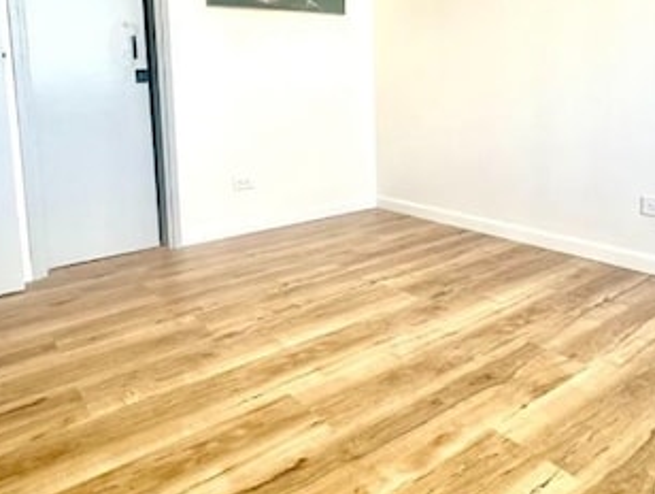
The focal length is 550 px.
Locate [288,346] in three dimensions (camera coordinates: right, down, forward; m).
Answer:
(-0.13, 0.32, 1.98)

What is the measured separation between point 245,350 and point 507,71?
202 centimetres

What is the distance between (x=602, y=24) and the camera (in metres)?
2.41

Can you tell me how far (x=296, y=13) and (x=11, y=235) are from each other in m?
1.99

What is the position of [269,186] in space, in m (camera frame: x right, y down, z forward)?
(-0.36, -0.40, 3.38)

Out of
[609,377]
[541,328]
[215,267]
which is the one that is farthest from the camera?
[215,267]

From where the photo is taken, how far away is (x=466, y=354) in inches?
74.5

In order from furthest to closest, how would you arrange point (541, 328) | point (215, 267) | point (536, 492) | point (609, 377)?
point (215, 267), point (541, 328), point (609, 377), point (536, 492)

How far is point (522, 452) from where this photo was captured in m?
1.44

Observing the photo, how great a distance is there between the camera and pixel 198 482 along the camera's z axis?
137cm

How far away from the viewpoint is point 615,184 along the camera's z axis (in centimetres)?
258

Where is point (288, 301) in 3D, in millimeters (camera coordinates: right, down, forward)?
(-162, 197, 2344)

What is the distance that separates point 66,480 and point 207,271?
1395 millimetres

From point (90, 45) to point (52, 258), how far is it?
3.54 feet

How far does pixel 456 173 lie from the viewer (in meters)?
3.29

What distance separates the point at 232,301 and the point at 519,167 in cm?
168

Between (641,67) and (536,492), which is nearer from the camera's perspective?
(536,492)

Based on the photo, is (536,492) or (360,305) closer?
(536,492)

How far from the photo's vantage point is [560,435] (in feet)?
4.92

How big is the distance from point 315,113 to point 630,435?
2.54m

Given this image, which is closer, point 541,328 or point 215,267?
point 541,328

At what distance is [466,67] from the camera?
120 inches

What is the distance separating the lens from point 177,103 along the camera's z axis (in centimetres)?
289
